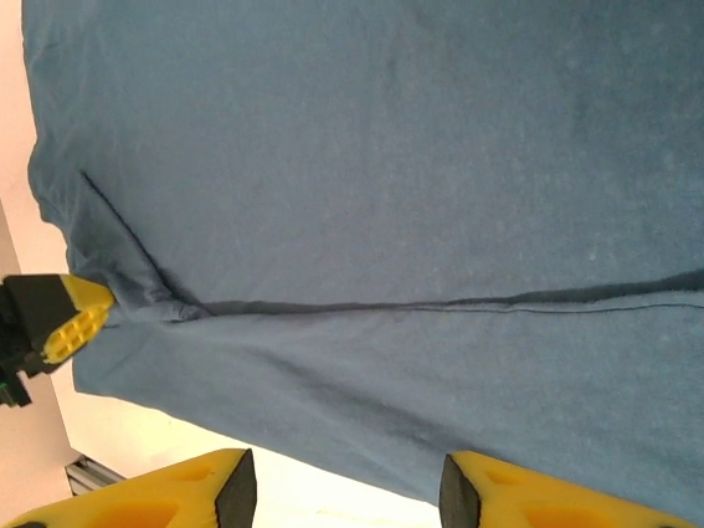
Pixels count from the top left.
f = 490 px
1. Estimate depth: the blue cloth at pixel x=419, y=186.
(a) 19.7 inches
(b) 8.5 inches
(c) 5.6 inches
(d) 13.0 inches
(b) 8.5 inches
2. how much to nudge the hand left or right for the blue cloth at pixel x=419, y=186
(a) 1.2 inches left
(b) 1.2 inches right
(b) 1.2 inches right
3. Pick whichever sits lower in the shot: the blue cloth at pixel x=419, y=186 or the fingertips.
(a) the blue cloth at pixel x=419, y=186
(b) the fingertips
(b) the fingertips
